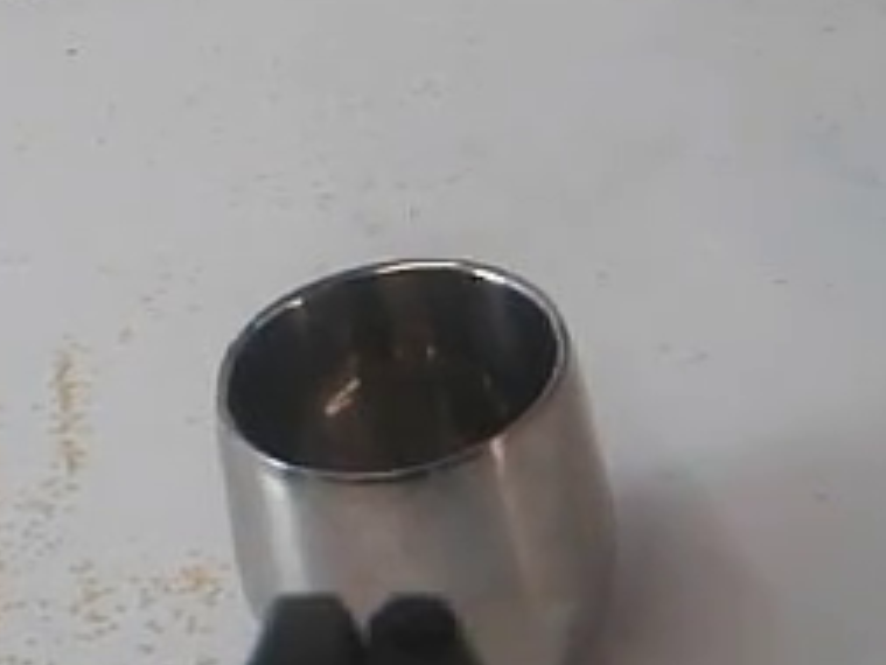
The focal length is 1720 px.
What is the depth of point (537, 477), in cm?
30.9
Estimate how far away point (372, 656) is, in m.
0.105
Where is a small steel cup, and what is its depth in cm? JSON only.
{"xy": [369, 477], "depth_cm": 29.8}
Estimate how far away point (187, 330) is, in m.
0.468
